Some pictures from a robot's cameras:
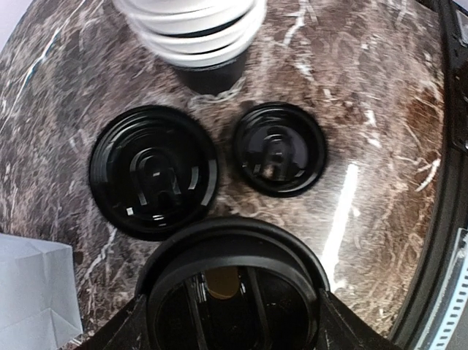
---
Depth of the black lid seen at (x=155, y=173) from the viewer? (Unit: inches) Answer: It's 6.7 in away.
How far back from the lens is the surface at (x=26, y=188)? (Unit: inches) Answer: 9.9 in or so.
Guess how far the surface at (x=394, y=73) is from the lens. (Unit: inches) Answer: Roughly 9.5 in.
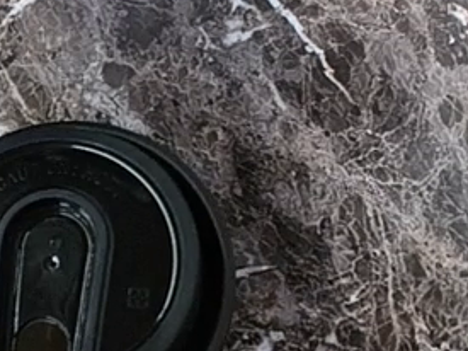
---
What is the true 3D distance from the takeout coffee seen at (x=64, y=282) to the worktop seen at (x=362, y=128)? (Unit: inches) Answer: roughly 7.7 in
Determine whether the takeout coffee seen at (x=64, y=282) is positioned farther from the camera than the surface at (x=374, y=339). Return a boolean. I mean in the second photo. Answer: false
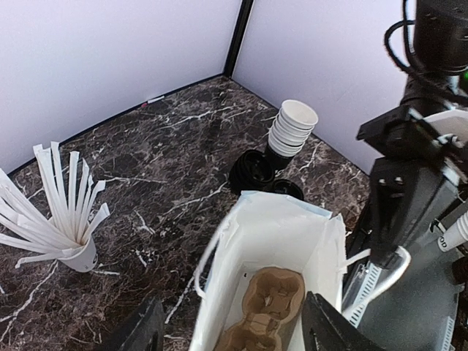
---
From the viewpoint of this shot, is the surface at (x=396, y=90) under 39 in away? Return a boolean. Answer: true
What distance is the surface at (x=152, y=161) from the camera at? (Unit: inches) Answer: Roughly 23.9 in.
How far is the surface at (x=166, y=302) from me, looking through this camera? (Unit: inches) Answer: About 16.1 in.
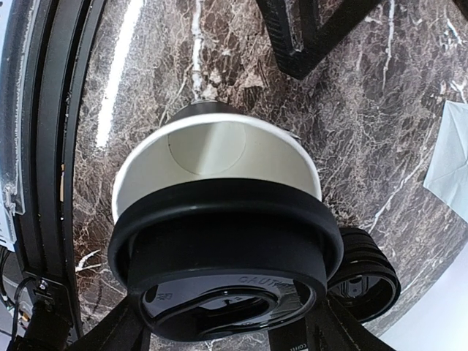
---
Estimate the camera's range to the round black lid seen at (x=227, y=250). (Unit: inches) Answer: The camera is 2.3 in from the round black lid seen at (x=227, y=250).
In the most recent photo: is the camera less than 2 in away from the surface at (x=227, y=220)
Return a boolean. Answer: false
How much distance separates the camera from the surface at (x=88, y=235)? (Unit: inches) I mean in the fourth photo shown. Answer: Its depth is about 8.9 in.
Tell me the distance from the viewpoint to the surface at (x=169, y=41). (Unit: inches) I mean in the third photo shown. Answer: Depth: 26.7 in.
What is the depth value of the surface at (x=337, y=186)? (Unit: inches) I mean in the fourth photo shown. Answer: Depth: 9.2 in.
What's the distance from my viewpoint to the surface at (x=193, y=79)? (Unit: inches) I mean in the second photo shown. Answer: 11.6 in or so.
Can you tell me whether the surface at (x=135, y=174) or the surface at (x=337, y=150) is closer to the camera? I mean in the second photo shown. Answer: The surface at (x=135, y=174) is closer.
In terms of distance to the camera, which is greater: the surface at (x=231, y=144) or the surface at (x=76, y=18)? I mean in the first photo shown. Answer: The surface at (x=76, y=18) is deeper.
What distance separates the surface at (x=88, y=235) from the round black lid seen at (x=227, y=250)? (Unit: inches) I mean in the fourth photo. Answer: 8.9 in
